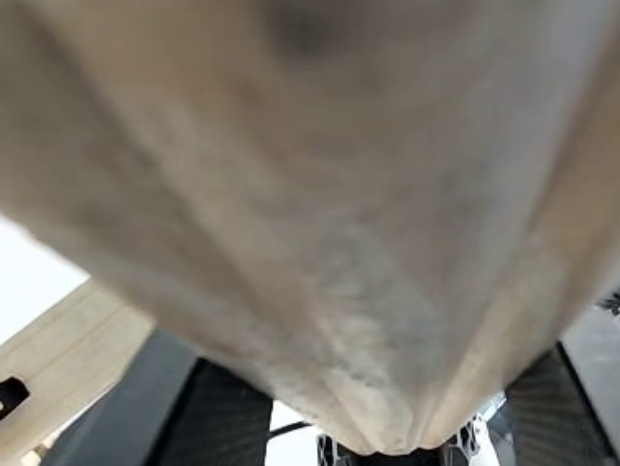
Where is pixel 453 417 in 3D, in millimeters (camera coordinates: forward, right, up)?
(82, 25, -32)

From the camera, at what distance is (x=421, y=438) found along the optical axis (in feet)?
0.294

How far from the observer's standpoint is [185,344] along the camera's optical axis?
0.073 metres

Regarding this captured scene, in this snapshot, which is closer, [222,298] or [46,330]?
[222,298]

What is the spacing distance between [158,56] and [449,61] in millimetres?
22

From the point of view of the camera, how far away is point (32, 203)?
0.052 m

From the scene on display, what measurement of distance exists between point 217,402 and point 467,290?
0.038m

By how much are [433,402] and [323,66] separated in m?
0.058

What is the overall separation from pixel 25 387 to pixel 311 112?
0.308 meters

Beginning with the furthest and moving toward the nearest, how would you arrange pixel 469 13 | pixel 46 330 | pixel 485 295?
pixel 46 330
pixel 485 295
pixel 469 13

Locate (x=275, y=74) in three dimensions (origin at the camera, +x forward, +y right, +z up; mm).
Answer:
(40, -3, 12)

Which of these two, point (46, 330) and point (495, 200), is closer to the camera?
point (495, 200)

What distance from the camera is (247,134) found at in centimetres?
4.4

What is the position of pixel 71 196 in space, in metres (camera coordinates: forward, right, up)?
(0.051, -0.022, 0.003)

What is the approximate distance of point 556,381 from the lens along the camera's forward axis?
6.2 cm

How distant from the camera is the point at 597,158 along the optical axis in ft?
0.147

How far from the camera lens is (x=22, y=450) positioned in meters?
0.291

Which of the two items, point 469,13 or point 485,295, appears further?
point 485,295

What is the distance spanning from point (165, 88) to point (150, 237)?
1.8 cm

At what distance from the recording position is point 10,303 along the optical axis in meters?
0.502

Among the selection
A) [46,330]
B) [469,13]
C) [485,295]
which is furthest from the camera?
[46,330]

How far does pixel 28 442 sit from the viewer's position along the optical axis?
11.41 inches
